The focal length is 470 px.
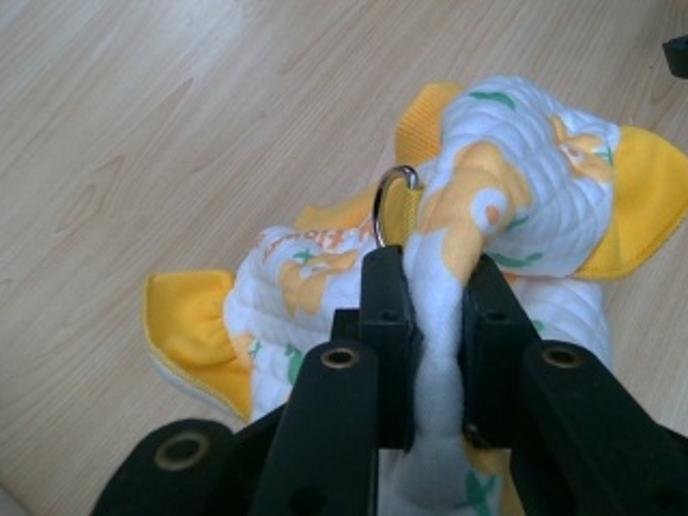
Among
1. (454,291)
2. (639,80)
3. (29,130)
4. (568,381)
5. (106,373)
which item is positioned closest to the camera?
(568,381)

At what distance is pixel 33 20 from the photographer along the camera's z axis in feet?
1.203

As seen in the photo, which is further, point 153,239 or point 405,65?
point 405,65

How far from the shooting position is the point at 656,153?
14.6 cm

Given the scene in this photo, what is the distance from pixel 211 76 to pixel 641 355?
317 mm

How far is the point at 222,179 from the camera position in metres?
0.298

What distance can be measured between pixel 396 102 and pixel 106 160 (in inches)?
7.59

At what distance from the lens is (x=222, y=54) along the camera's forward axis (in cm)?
33.4

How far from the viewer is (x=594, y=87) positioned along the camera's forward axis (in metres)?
0.289

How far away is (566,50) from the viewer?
30.1 centimetres

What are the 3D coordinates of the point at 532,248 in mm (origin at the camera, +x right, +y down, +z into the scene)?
(51, -3, 123)

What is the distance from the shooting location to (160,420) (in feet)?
0.826

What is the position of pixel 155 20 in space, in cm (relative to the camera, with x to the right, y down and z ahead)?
(-13.8, -17.5, 35.2)

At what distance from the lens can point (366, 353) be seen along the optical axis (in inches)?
2.88

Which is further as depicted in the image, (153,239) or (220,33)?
(220,33)

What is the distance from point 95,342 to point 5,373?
52 millimetres

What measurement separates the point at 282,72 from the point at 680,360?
29.5cm

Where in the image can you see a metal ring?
(394, 198)
